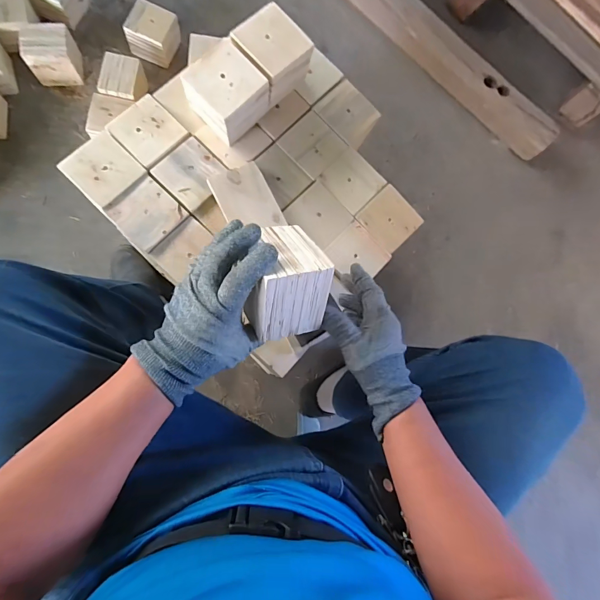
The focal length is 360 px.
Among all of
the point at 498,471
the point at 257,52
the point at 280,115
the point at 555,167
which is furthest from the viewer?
the point at 555,167

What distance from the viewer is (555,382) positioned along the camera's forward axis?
45.7 cm

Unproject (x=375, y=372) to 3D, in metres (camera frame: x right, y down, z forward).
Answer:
(0.085, 0.082, 0.400)

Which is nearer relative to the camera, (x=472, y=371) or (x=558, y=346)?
(x=472, y=371)

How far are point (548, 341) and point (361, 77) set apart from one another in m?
0.886

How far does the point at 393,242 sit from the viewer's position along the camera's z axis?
1.997 feet

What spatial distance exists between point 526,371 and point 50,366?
1.793ft

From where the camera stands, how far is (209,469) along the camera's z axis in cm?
37.2

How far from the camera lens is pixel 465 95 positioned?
96.9 centimetres

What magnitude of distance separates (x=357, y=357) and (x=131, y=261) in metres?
0.559

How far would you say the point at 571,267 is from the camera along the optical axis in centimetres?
99.1

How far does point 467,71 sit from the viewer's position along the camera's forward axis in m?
0.944

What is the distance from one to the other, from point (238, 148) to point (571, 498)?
45.75 inches

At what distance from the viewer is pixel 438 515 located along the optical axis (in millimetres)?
354

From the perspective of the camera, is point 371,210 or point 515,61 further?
point 515,61

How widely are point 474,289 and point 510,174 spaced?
340 mm

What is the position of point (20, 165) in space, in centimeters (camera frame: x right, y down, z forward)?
(-63.0, -30.4, 80.7)

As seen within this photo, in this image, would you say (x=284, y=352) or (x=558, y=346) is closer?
(x=284, y=352)

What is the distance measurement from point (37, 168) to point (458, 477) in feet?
3.253

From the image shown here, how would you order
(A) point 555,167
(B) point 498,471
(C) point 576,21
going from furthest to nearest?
(A) point 555,167 > (C) point 576,21 > (B) point 498,471

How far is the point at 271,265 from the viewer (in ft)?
1.125

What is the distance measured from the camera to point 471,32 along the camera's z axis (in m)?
1.107

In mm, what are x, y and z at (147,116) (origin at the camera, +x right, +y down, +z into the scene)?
(-240, -289, 564)
